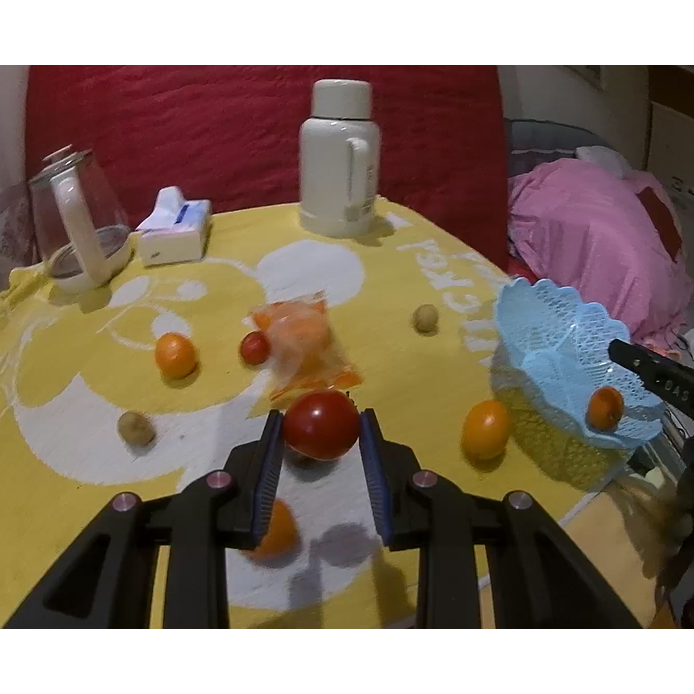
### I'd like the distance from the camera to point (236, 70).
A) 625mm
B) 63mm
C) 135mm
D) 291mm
A) 625mm

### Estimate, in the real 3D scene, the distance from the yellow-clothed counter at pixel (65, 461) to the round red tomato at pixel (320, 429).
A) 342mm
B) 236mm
B) 236mm

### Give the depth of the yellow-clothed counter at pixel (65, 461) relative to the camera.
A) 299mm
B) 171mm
B) 171mm

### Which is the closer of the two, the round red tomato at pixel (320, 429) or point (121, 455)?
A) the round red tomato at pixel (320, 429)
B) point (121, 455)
A) the round red tomato at pixel (320, 429)

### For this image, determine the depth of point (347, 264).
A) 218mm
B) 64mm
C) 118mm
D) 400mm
D) 400mm

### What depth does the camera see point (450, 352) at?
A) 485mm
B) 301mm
B) 301mm

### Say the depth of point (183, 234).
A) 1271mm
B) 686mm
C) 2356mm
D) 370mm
D) 370mm

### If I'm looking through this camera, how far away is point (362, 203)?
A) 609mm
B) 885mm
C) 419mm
C) 419mm

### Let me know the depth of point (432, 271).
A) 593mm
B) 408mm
B) 408mm

